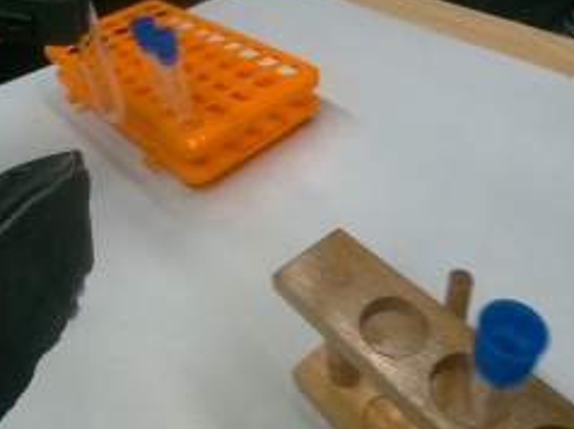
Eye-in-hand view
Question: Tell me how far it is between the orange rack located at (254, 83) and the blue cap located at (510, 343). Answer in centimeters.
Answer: I get 28.4 centimeters.

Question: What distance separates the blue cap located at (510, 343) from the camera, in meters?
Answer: It's about 0.124 meters away.

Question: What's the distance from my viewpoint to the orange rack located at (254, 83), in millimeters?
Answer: Maybe 382 millimeters.

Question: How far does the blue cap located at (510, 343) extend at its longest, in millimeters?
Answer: That's around 21 millimeters.

